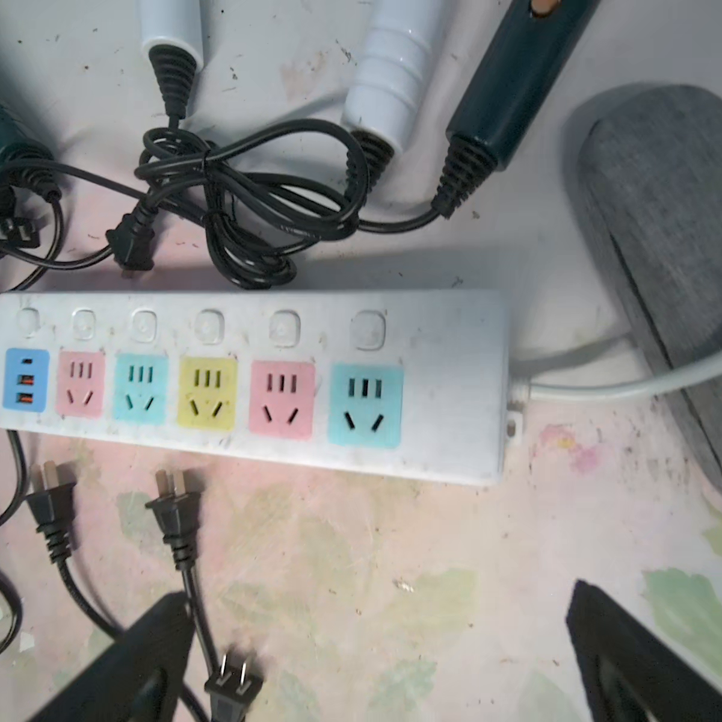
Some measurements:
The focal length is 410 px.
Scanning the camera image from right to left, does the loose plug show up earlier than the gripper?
no
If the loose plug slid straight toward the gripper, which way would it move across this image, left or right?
right
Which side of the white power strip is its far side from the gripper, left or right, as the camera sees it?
left
